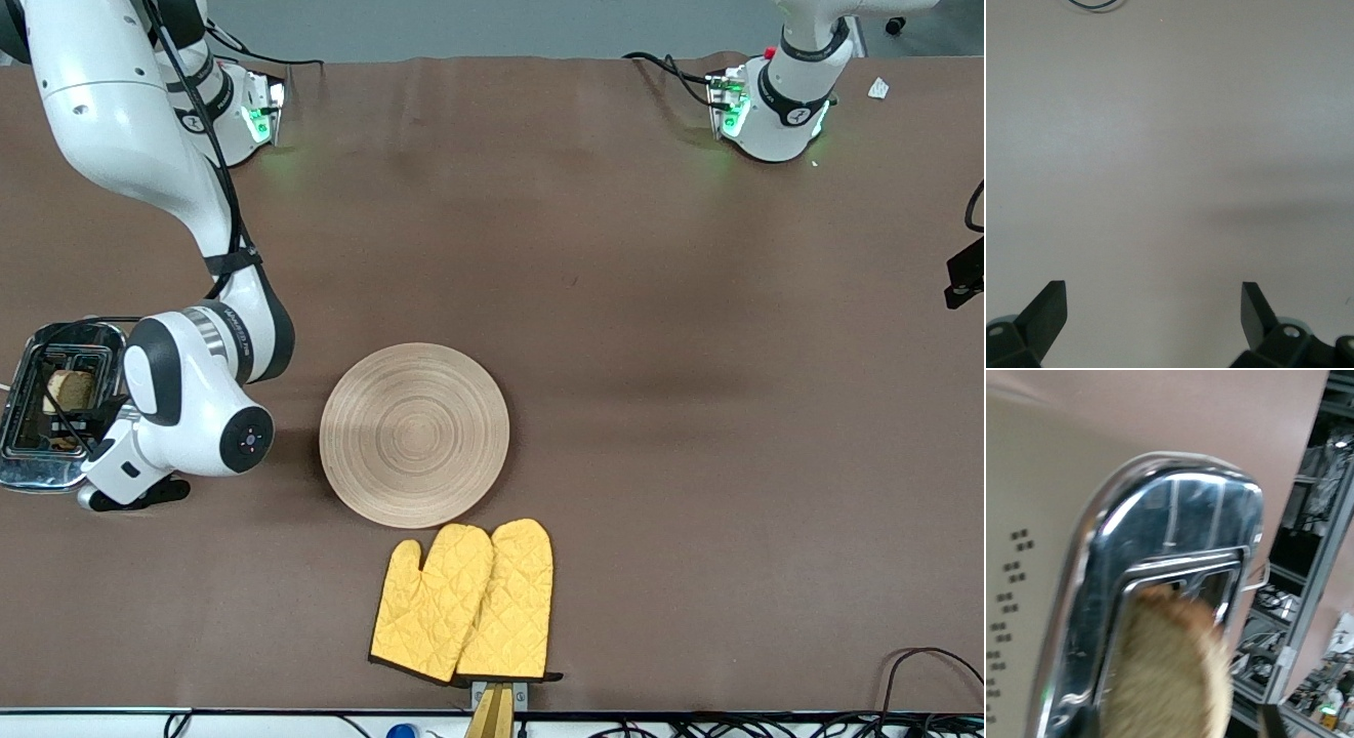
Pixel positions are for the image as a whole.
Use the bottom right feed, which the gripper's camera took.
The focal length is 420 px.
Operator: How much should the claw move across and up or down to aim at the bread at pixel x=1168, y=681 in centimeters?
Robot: left 0.6 / up 0.8
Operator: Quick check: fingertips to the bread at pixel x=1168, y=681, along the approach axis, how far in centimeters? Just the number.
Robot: 2.3
